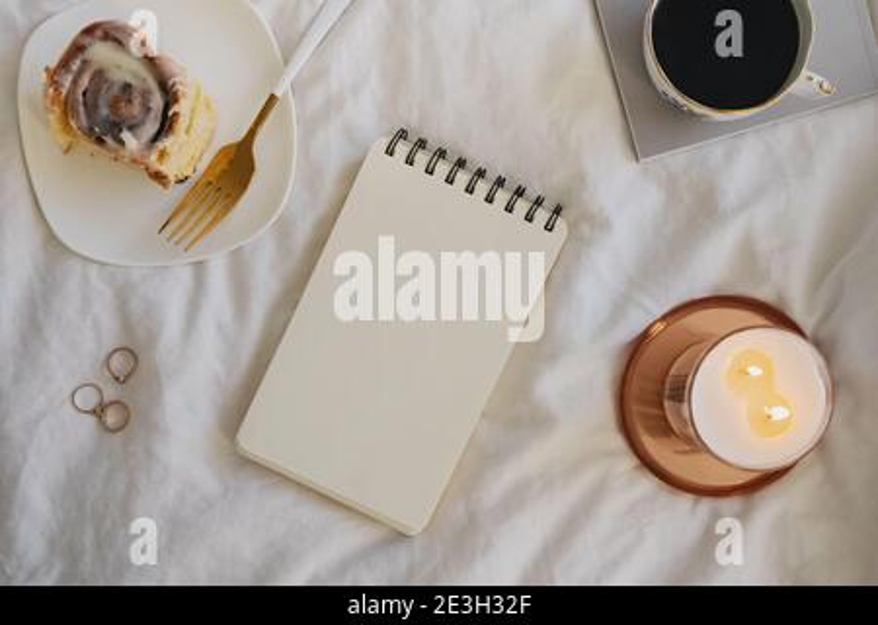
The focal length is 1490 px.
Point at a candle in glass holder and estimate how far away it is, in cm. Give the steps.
Location: (752, 397)
Edges: (666, 397), (832, 399)
Span in the image = √((832 − 666)² + (399 − 397)²) = 166 px
Actual span ≈ 8.7 cm
Depth = focal length × actual span / span in the image = 1490 × 8.7 / 166 = 78.1 cm
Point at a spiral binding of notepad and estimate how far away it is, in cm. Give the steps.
Location: (473, 180)
Edges: (391, 139), (558, 219)
Span in the image = √((558 − 391)² + (219 − 139)²) = 185 px
Actual span ≈ 10.5 cm
Depth = focal length × actual span / span in the image = 1490 × 10.5 / 185 = 84.6 cm
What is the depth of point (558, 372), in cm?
83.5
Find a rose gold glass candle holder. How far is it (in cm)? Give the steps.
Location: (672, 391)
Edges: (676, 487), (701, 299)
Span in the image = √((701 − 676)² + (487 − 299)²) = 190 px
Actual span ≈ 10.5 cm
Depth = focal length × actual span / span in the image = 1490 × 10.5 / 190 = 82.3 cm
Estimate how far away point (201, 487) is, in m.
0.834
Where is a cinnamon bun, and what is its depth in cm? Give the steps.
Location: (129, 104)
Edges: (61, 57), (203, 153)
Span in the image = √((203 − 61)² + (153 − 57)²) = 171 px
Actual span ≈ 9.2 cm
Depth = focal length × actual span / span in the image = 1490 × 9.2 / 171 = 80.2 cm
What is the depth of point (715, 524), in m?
0.832
